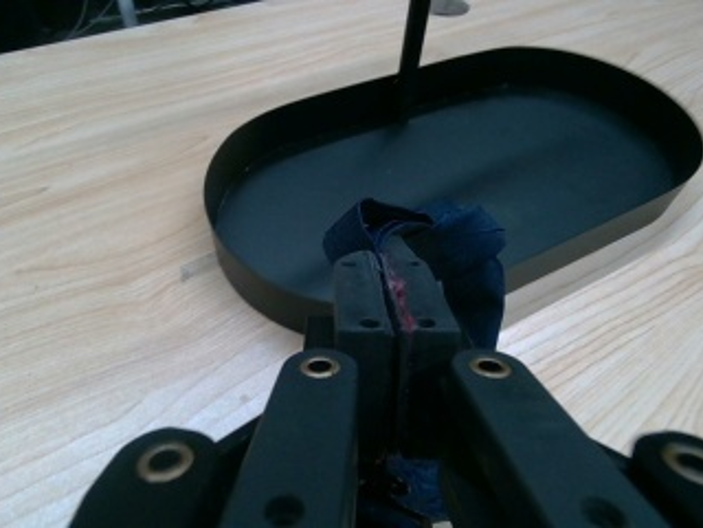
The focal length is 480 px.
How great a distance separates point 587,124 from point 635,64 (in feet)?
0.39

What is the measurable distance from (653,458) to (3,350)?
0.768 ft

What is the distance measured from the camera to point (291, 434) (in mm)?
57

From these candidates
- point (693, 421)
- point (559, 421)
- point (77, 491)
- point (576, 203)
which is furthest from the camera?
point (576, 203)

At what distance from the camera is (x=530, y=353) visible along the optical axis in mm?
218

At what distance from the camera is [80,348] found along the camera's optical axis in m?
0.20

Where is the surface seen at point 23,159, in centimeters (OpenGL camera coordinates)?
(-19.9, 6.3, -27.8)

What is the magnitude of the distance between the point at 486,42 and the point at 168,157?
28.6 cm

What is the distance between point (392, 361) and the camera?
0.08 meters

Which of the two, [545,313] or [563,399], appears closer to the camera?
[563,399]

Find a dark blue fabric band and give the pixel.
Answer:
(436, 245)

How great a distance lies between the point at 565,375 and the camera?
0.697 ft

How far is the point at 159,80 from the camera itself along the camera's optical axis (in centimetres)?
34.2

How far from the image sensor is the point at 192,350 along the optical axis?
20.6 centimetres

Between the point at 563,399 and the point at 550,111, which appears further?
the point at 550,111

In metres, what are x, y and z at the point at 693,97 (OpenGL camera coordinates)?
(0.258, 0.126, -0.370)

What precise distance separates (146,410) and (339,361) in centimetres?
14.9

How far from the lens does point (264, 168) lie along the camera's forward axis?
0.28 m
